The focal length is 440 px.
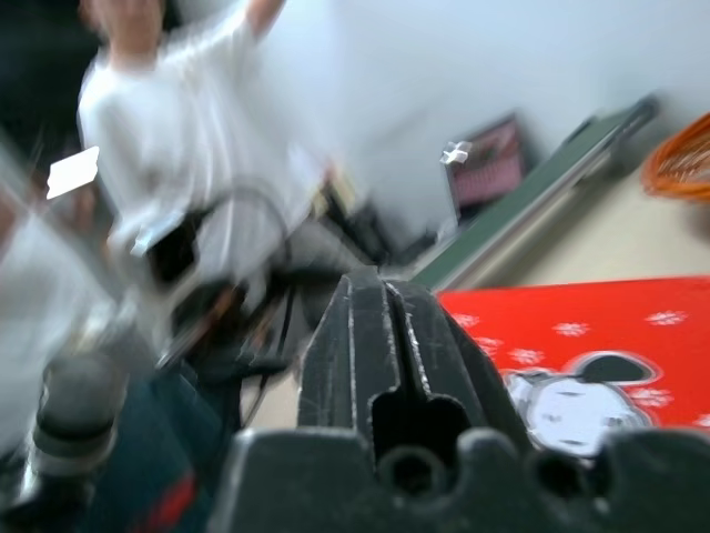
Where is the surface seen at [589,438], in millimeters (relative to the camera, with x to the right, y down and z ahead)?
(98, 71, 177)

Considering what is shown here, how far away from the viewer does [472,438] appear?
0.057 metres

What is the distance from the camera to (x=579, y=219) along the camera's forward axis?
1.939 ft

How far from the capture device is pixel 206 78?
3.122 ft

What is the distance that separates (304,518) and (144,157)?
1005 mm

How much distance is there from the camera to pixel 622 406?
182 millimetres

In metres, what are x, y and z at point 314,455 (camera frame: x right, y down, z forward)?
(-0.004, 0.023, 0.052)

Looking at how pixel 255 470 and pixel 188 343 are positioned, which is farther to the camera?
pixel 188 343

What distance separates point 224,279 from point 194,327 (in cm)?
3.3

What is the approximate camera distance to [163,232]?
255 mm

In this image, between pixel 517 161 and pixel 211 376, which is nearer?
pixel 211 376

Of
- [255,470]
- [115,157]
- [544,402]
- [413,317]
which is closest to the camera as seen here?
[255,470]

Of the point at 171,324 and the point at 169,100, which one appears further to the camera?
the point at 169,100

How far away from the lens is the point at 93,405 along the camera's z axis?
13.60 inches

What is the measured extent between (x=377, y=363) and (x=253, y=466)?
0.023 m

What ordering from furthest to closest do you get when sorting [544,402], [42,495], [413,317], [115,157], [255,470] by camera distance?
1. [115,157]
2. [42,495]
3. [544,402]
4. [413,317]
5. [255,470]

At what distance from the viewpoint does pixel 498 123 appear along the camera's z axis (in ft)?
3.142

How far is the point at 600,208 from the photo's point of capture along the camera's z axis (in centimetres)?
58.4

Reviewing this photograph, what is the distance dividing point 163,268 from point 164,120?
0.786 m

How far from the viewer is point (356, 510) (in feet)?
0.153

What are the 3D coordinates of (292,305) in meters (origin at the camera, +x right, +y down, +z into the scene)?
(-0.038, 0.027, 0.287)

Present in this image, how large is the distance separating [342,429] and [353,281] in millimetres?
30

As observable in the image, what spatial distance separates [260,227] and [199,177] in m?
0.721
